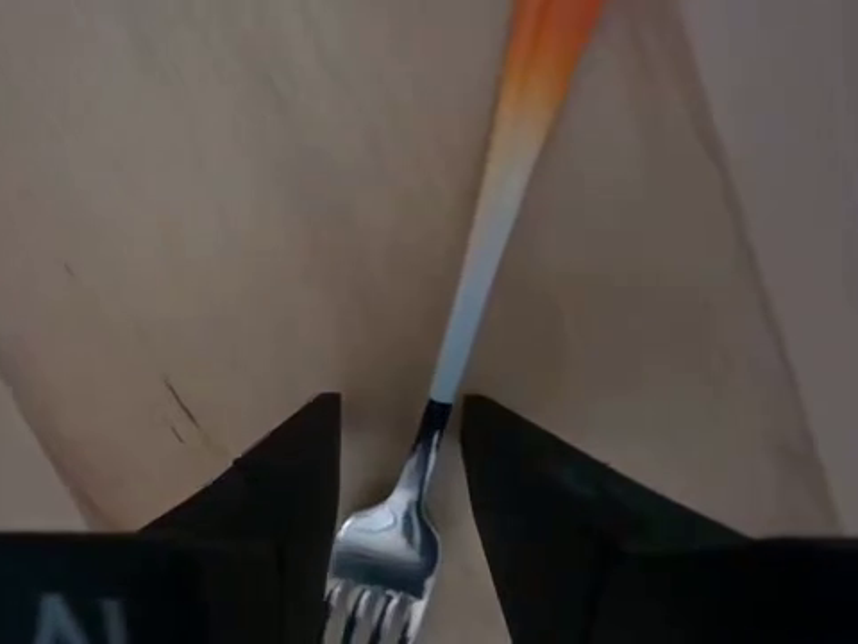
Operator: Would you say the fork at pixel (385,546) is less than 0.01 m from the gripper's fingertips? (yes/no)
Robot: no
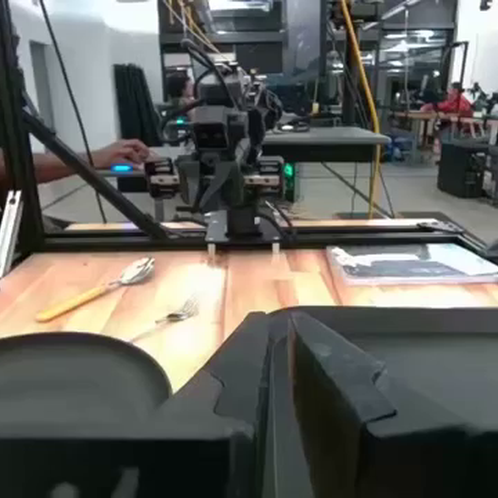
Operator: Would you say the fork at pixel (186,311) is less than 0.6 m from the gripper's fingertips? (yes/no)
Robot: yes
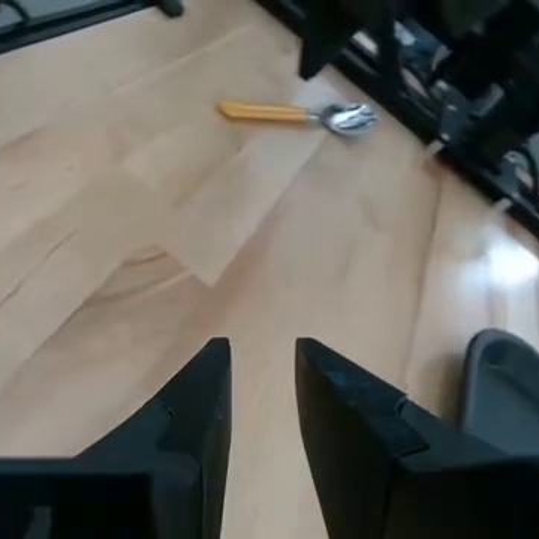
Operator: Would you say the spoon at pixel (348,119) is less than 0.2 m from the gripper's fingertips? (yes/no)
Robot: no
